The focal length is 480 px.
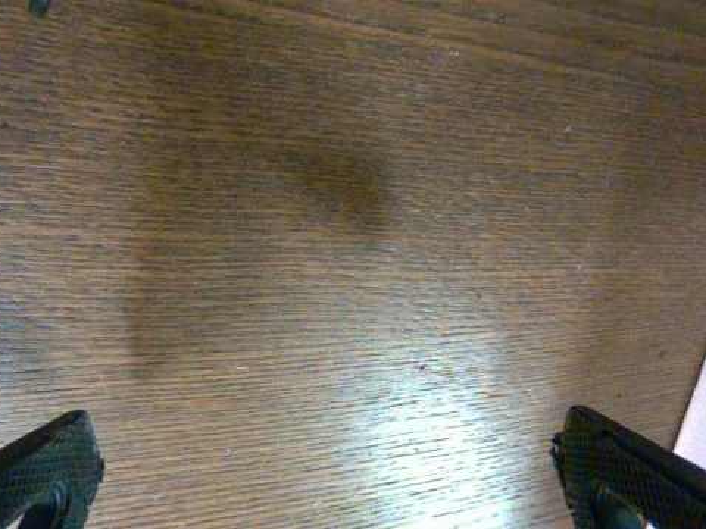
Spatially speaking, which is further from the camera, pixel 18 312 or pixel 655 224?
pixel 655 224

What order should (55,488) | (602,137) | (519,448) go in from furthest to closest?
(519,448) → (602,137) → (55,488)

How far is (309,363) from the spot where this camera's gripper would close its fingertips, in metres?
0.031

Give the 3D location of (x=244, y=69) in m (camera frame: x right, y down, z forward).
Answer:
(-0.023, -0.041, 0.099)

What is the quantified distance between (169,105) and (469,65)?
0.070m

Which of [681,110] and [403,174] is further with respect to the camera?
[681,110]

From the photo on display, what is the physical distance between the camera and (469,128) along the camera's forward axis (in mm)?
120

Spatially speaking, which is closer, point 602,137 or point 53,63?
point 53,63

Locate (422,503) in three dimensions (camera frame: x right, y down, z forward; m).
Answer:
(0.022, 0.076, 0.152)

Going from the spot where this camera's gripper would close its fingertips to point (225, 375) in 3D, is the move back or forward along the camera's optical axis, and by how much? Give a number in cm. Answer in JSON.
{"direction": "forward", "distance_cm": 2.3}

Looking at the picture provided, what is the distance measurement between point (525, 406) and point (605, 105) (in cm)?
9.2

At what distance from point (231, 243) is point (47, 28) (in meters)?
0.054

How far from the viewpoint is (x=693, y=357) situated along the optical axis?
6.80 inches

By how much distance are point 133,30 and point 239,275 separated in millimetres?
55

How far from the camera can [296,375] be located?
0.124 m

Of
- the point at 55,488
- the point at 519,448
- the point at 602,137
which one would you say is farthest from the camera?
the point at 519,448

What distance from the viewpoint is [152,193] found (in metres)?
0.100

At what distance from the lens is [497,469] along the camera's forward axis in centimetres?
15.8

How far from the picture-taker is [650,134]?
5.45 inches

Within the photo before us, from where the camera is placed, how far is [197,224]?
0.345ft

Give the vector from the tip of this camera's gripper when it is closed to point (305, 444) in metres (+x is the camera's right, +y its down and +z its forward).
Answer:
(-0.008, 0.016, 0.036)

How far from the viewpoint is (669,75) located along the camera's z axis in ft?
0.442

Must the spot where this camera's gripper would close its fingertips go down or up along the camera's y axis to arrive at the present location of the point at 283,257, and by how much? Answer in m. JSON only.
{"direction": "up", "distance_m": 0.036}

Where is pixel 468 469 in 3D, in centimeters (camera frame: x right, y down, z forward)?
(3.7, 6.6, 15.4)

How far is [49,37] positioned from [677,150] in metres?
0.163

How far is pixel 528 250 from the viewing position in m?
0.136
